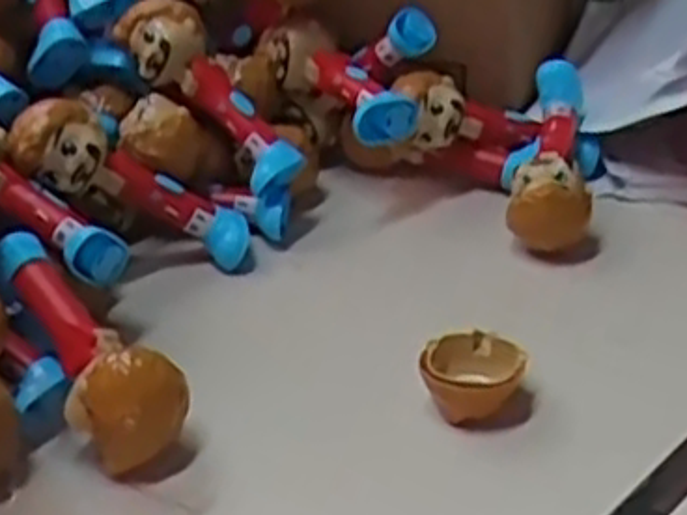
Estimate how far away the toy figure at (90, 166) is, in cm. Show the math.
Edges: (13, 120), (250, 244)
Actual size ≈ 13.4 cm
Size in the image = √((250 − 13)² + (244 − 120)²) = 267 px
Focal length ≈ 1130 px
Distance from the camera = focal length × actual size ÷ size in the image = 1130 × 13.4 ÷ 267 = 56.7 cm
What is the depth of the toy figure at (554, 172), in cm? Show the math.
Edges: (570, 62), (533, 252)
Actual size ≈ 10.4 cm
Size in the image = √((570 − 533)² + (252 − 62)²) = 194 px
Distance from the camera = focal length × actual size ÷ size in the image = 1130 × 10.4 ÷ 194 = 60.6 cm
